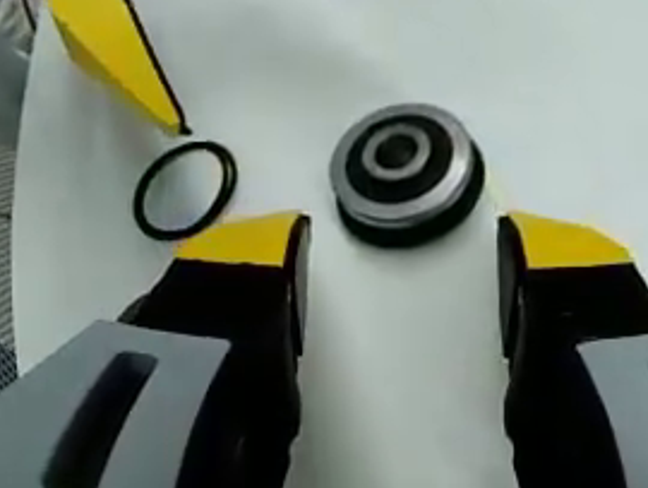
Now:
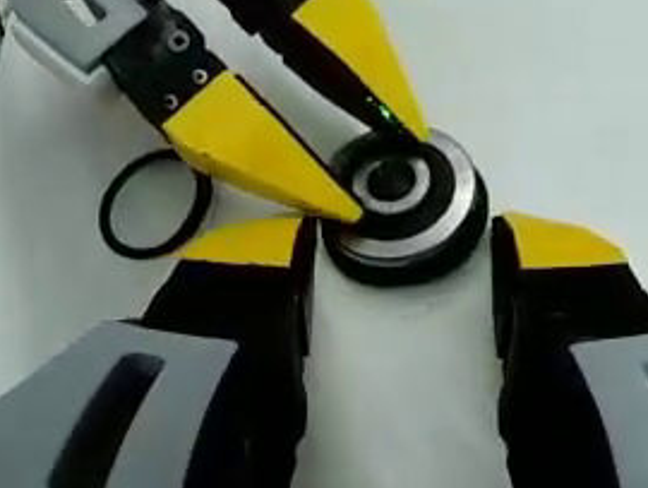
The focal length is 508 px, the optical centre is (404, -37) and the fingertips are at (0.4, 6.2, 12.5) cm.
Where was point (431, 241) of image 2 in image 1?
[432, 202]
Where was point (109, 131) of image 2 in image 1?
[141, 123]
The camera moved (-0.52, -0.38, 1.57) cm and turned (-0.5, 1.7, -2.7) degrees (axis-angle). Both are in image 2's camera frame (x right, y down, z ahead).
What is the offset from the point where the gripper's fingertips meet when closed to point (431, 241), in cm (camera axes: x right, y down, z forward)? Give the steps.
Match in image 1: (432, 202)
Lens distortion: too large to triangulate
Estimated depth ≈ 10.4 cm
Right of the camera ≈ 0.6 cm
Down from the camera ≈ 6.4 cm
From the fingertips = (right, down, depth) - fingertips = (0.6, 6.4, 10.4) - (0.4, 6.2, 12.5) = (0.2, 0.2, -2.1) cm
Between the fingers? yes
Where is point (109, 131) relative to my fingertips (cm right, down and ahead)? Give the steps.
Match in image 1: (141, 123)
Lens distortion: too large to triangulate
Estimated depth ≈ 17.2 cm
Right of the camera ≈ -11.9 cm
Down from the camera ≈ 6.7 cm
From the fingertips = (right, down, depth) - fingertips = (-11.9, 6.7, 17.2) - (0.4, 6.2, 12.5) = (-12.3, 0.5, 4.7) cm
Between the fingers? no
